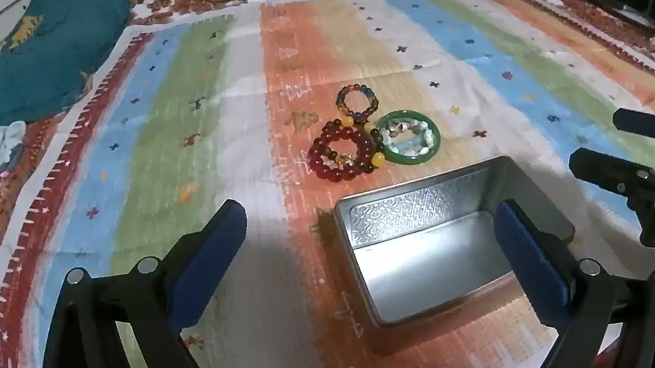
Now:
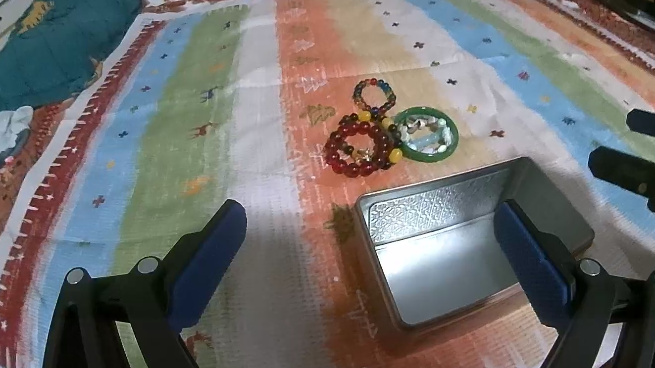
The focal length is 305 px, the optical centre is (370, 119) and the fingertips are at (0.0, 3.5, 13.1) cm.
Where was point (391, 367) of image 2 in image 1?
[378, 365]
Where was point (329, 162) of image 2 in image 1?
[313, 168]
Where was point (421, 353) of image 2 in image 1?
[407, 351]
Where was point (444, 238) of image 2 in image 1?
[427, 238]
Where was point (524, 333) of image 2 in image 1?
[510, 329]
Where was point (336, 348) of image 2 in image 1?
[324, 347]
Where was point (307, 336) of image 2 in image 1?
[296, 336]
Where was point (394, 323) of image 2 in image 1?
[374, 321]
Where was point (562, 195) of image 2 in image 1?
[541, 192]
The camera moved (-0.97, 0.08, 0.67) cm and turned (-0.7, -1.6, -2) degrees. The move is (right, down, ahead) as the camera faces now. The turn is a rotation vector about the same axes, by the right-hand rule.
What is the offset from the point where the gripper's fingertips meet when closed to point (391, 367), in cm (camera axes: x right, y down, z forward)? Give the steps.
In image 1: (378, 365)
Lens distortion: too large to triangulate
Depth by eye: about 14.7 cm
Right of the camera: about 1.4 cm
Down from the camera: about 15.9 cm
Offset = (right, down, depth) - fingertips = (1.4, 15.9, 14.7) - (0.0, 3.5, 13.1) = (1.4, 12.4, 1.6) cm
Between the fingers? no
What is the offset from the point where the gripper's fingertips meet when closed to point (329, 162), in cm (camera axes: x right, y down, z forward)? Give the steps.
In image 1: (313, 168)
Lens distortion: small
Corrected for the turn = (313, 168) rotated by (0.7, 1.6, 2) degrees = (320, 162)
Shift in x = 320 - 329 = -9 px, too small to triangulate
Depth by eye: about 29.6 cm
Right of the camera = (x - centre x) * depth / focal length = (329 - 370) * 29.6 / 305 = -4.0 cm
Down from the camera = (y - centre y) * depth / focal length = (162 - 119) * 29.6 / 305 = 4.2 cm
Offset = (right, down, depth) - fingertips = (-4.0, 4.2, 29.6) - (0.0, 3.5, 13.1) = (-4.0, 0.7, 16.5) cm
Between the fingers? no
